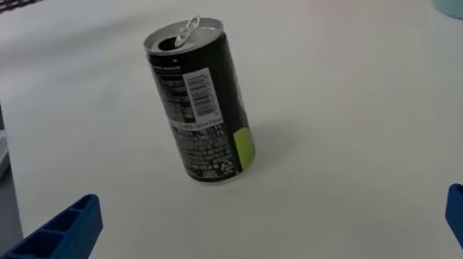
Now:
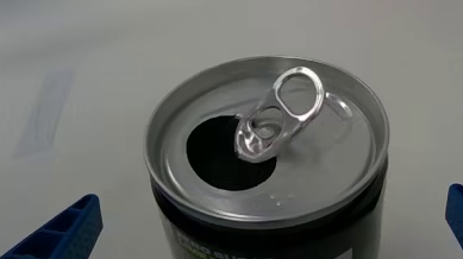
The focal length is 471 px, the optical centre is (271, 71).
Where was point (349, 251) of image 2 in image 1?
[206, 67]
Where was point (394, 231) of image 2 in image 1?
[285, 118]
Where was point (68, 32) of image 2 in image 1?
[124, 54]
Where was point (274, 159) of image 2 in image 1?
[184, 43]
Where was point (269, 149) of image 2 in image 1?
[183, 40]
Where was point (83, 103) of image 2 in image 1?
[133, 86]
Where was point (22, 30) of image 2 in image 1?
[96, 56]
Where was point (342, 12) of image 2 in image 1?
[293, 26]
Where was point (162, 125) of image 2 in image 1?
[151, 40]
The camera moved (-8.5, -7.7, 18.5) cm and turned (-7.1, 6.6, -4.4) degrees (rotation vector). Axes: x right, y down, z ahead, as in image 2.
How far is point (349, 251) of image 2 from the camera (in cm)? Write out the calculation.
Match in image 1: (206, 67)
Lens distortion: small
Corrected for the turn = (206, 67) rotated by (7.1, -6.6, 4.4) degrees = (151, 0)
Parallax in y = 0 - 251 = -251 px
Pixels from centre = 0 - 71 = -71 px
Depth = (focal length * move down - pixels from centre * move ahead) / parallax = (471 * (-7.7) - (-71) * 18.5) / (-251) = (-3626.7 - (-1313.5)) / (-251) = -2313.2 / (-251) = 9.2 cm
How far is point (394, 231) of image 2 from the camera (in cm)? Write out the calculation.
Match in image 1: (285, 118)
Lens distortion: small
Corrected for the turn = (285, 118) rotated by (7.1, -6.6, 4.4) degrees = (229, 58)
Parallax in y = 58 - 231 = -173 px
Pixels from centre = 58 - 71 = -13 px
Depth = (focal length * move down - pixels from centre * move ahead) / parallax = (471 * (-7.7) - (-13) * 18.5) / (-173) = (-3626.7 - (-240.5)) / (-173) = -3386.2 / (-173) = 19.6 cm
